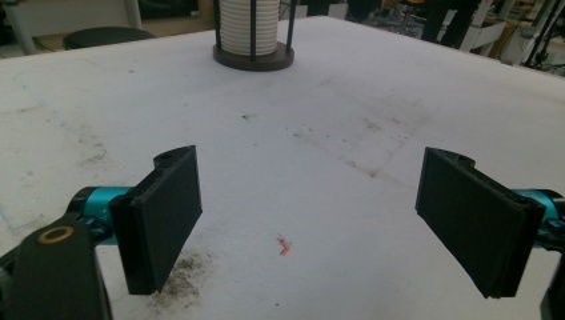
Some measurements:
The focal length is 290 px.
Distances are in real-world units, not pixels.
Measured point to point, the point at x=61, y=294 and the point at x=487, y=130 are 14 inches apart.
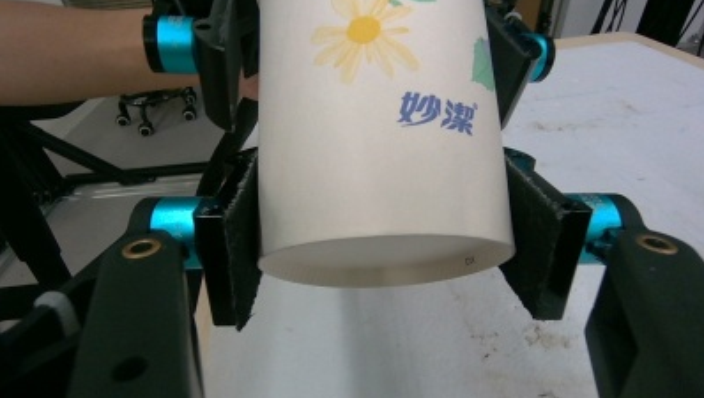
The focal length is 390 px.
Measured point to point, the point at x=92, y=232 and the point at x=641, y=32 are 75 inches apart.
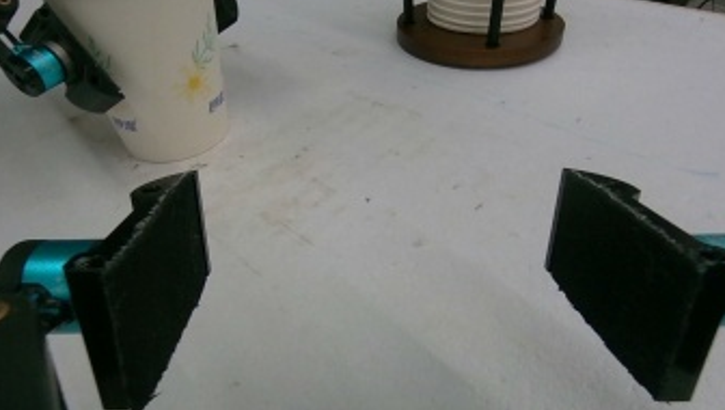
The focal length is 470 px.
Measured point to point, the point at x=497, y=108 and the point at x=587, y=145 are 2 inches apart.
